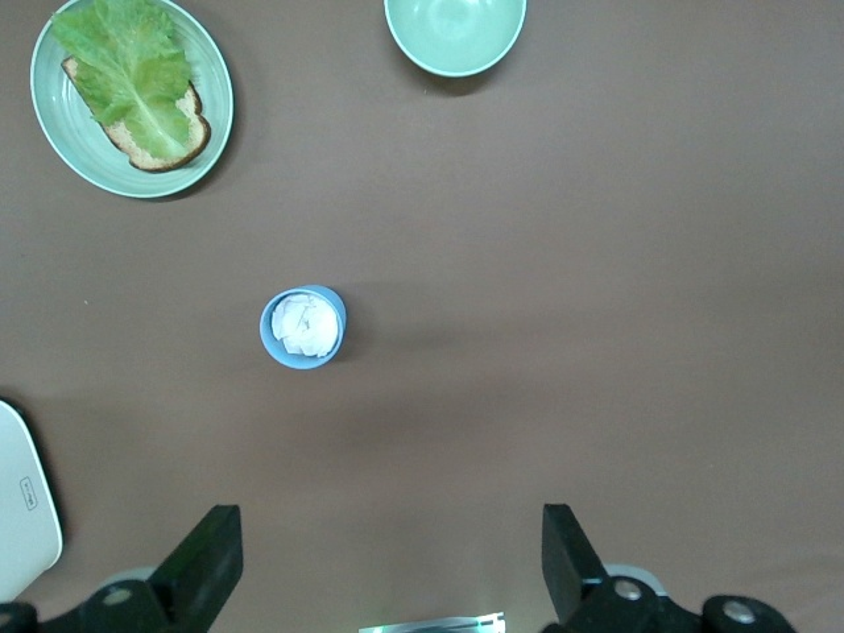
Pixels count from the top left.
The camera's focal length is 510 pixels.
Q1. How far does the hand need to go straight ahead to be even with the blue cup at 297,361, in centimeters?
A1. Roughly 33.8 centimeters

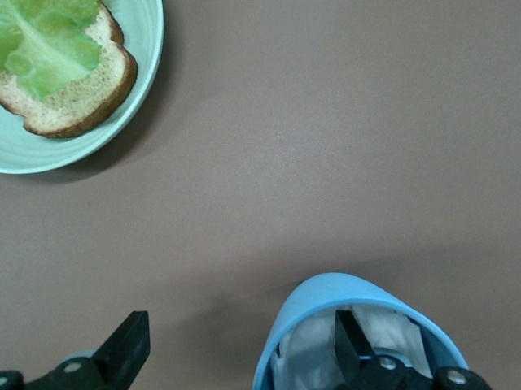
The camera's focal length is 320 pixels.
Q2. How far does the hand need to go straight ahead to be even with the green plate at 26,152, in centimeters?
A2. Roughly 7.2 centimeters

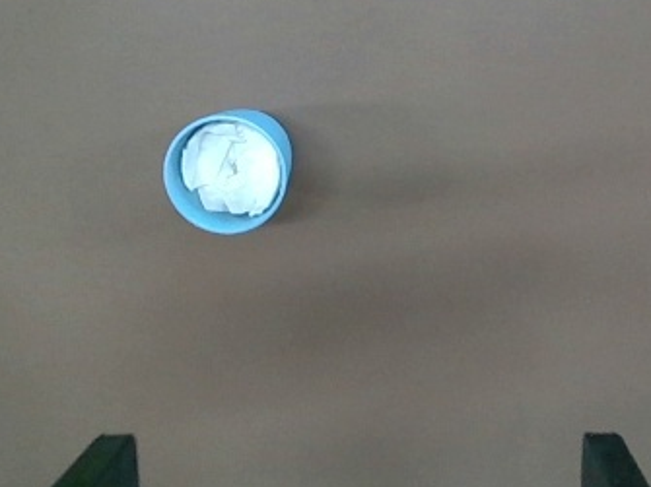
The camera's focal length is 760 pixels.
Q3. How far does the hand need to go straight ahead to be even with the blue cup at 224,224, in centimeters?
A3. Roughly 33.5 centimeters

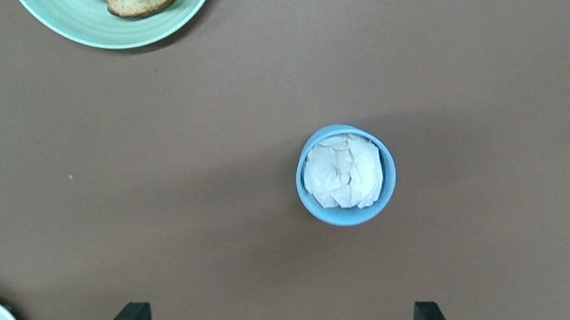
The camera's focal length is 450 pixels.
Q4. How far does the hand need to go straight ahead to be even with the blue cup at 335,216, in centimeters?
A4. Roughly 20.4 centimeters

